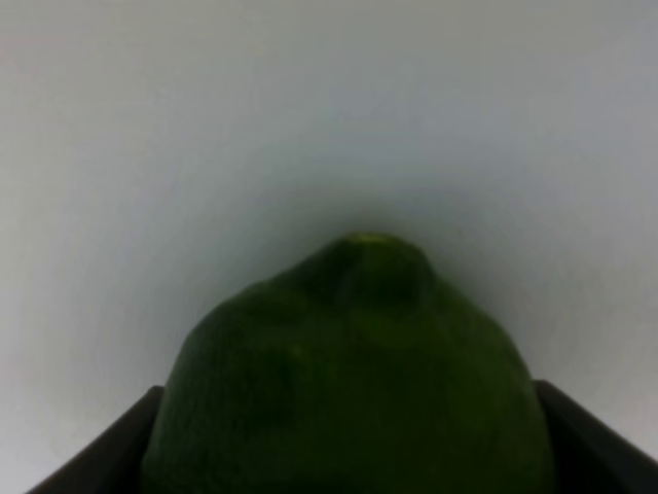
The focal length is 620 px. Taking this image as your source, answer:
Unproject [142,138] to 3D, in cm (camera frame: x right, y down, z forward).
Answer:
(-3.2, -1.9, 10.6)

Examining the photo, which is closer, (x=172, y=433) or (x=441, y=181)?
(x=172, y=433)

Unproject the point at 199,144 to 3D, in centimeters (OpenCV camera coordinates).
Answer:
(-2.3, -1.8, 10.7)

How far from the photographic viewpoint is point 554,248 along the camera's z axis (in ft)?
0.371

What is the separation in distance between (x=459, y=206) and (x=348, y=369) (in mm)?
41

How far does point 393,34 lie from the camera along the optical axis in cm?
10.5

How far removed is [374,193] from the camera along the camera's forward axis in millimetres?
110

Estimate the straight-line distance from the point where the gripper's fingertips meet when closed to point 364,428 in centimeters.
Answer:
4.5

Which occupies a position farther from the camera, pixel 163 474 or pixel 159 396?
pixel 159 396

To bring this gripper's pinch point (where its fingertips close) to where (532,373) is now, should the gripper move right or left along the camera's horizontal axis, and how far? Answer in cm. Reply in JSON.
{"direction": "right", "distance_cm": 3.4}

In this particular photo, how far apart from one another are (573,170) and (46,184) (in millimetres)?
91

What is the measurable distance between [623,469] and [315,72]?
76mm

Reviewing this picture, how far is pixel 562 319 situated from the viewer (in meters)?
0.116

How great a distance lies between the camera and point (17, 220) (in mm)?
107

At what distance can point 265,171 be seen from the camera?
0.108 m

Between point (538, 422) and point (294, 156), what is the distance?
0.190 feet

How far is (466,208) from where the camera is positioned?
111 millimetres

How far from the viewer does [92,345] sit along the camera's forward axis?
0.112 meters

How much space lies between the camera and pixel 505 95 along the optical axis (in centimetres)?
10.8

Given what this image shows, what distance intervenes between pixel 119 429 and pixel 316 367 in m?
0.038

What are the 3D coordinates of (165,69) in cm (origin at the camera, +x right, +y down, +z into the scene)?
(-2.8, -3.0, 10.4)

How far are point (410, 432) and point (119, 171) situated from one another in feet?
0.213

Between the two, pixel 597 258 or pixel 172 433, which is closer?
pixel 172 433

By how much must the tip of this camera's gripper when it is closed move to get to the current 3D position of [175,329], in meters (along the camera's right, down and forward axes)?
(-0.032, -0.016, -0.011)
